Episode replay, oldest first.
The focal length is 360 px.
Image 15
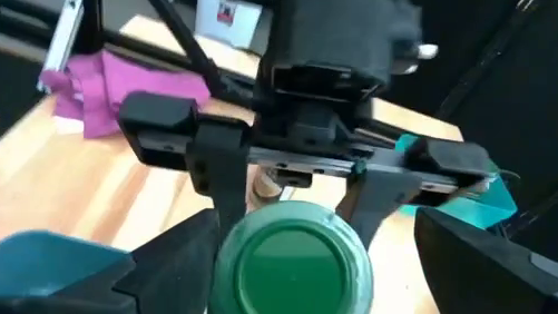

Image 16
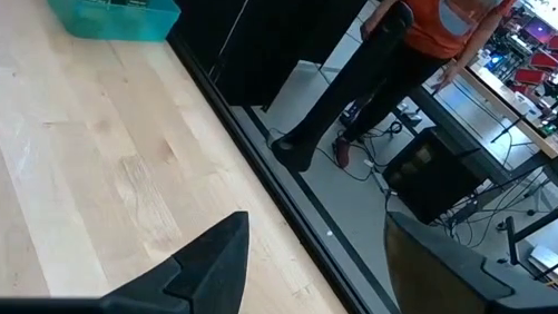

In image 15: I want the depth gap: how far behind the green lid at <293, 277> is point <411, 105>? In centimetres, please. 127.6 cm
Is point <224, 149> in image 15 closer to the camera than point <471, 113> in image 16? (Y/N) Y
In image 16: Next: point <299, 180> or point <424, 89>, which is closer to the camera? point <299, 180>
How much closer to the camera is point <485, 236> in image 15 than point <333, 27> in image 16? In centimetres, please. 236.1 cm
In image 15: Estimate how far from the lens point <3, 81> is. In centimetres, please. 143.9 cm
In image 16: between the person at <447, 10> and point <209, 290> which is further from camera the person at <447, 10>
